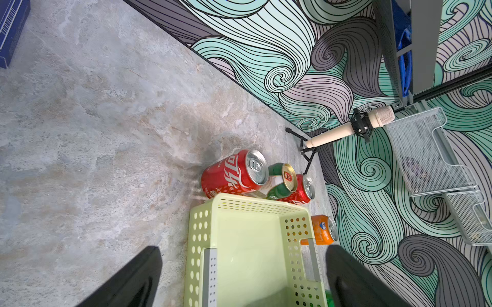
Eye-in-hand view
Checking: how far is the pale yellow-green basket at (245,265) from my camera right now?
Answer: about 0.334 meters
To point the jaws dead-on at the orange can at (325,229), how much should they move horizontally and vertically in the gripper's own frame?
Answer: right by 0.193 meters, down by 0.236 meters
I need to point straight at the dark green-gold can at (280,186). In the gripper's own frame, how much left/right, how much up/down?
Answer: right by 0.071 meters, down by 0.103 meters
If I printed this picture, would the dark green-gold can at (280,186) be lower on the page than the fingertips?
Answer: no
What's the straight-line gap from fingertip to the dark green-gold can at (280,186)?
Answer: about 0.236 meters
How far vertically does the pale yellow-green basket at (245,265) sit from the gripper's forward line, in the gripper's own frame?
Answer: down by 0.240 meters
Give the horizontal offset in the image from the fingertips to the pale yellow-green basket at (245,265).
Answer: right by 0.004 meters
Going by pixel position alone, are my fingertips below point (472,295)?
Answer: no
